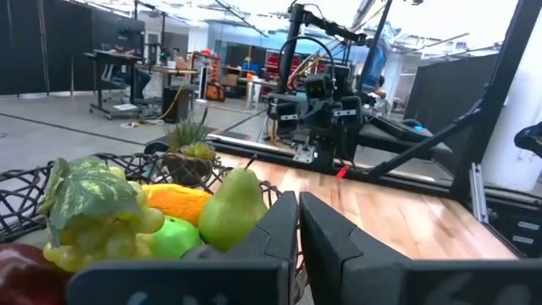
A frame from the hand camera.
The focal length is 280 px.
1. Depth estimate for the point at column 33, row 281, please. Tell me briefly.
The point at column 33, row 281 sits about 0.180 meters away.
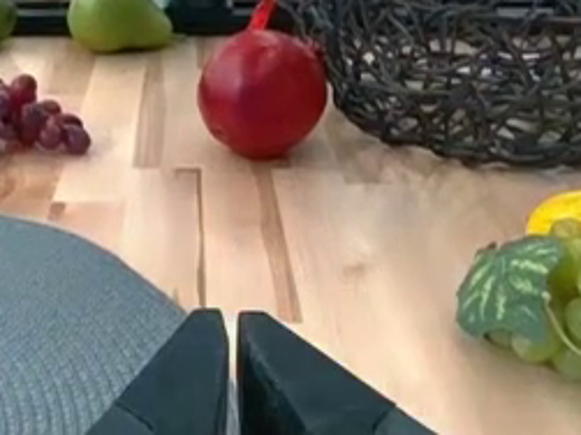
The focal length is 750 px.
2. Depth estimate for the point at column 410, row 239, please. Tell me briefly.
The point at column 410, row 239 sits about 0.385 meters away.
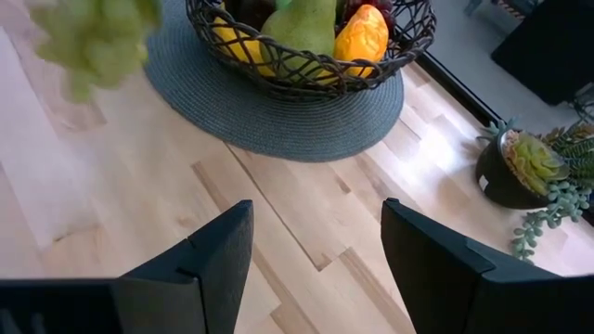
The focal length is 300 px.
3. Depth estimate for the point at column 458, row 54, please. Tell me briefly.
The point at column 458, row 54 sits about 2.205 meters away.
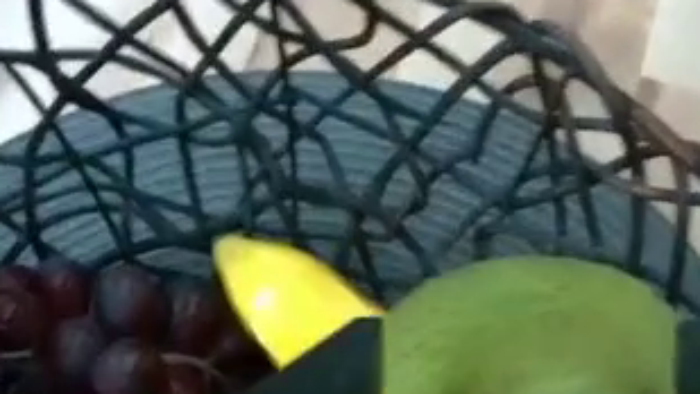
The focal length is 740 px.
4. Depth estimate for the point at column 252, row 161, please. Tell me briefly.
The point at column 252, row 161 sits about 0.235 meters away.
